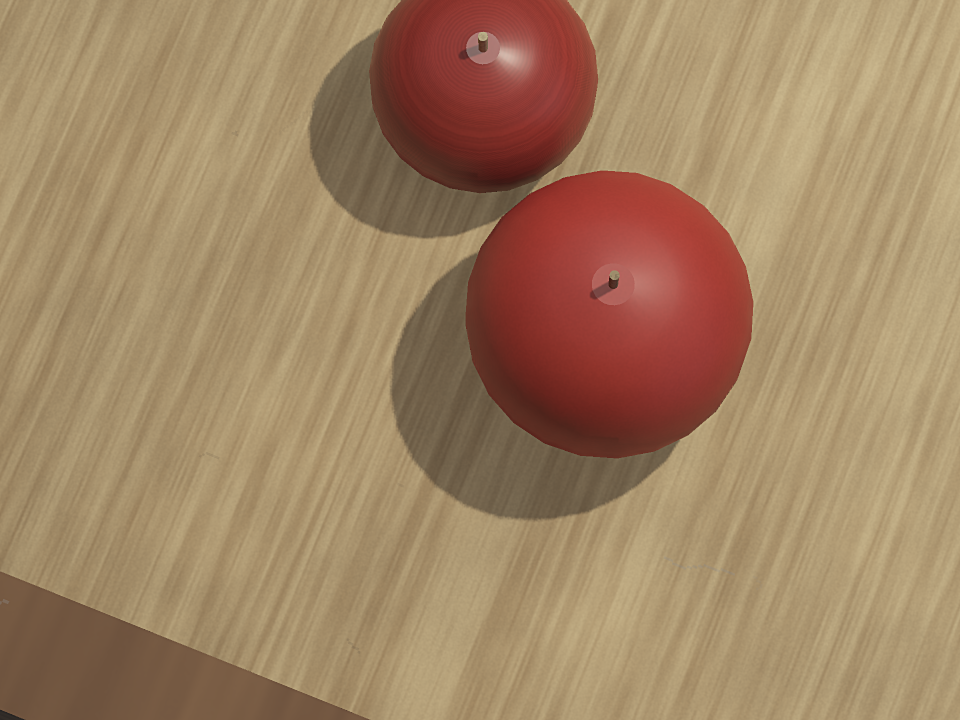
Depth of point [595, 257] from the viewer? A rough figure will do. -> 33 inches
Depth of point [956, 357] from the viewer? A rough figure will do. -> 36 inches
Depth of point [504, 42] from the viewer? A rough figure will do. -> 34 inches
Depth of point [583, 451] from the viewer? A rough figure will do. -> 34 inches
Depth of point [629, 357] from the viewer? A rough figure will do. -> 33 inches
